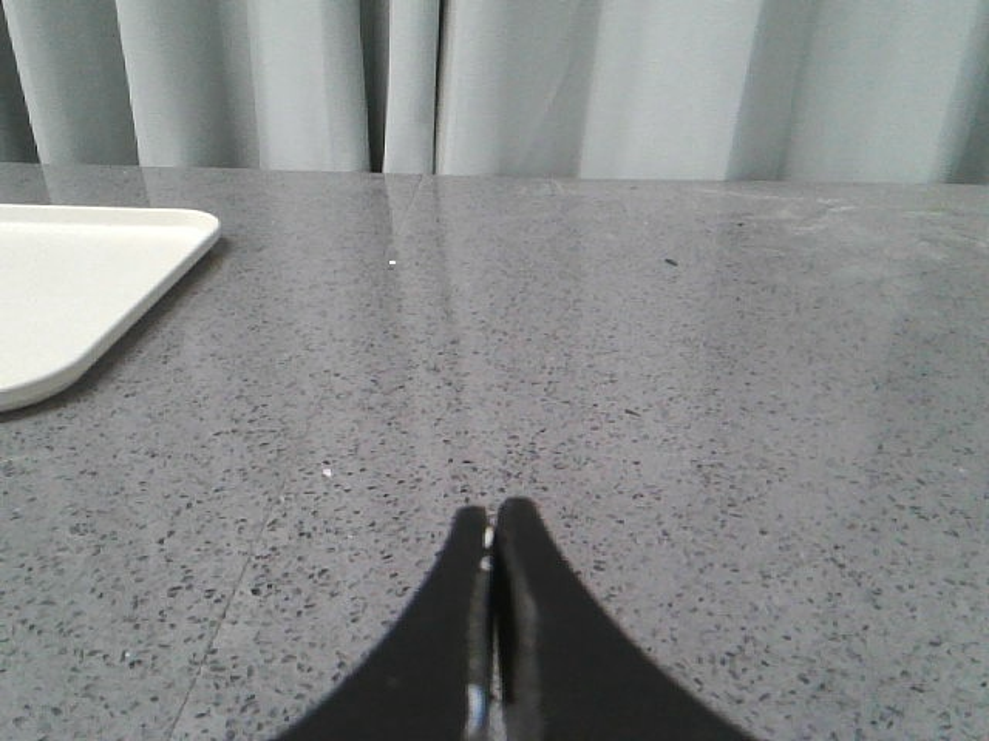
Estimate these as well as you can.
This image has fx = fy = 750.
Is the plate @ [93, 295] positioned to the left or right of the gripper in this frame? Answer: Confirmed: left.
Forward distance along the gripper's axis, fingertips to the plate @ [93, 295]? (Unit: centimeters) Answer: About 26.9cm along the axis.
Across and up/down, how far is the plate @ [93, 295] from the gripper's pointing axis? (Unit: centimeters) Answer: Shift 19.8cm to the left and 3.5cm down.
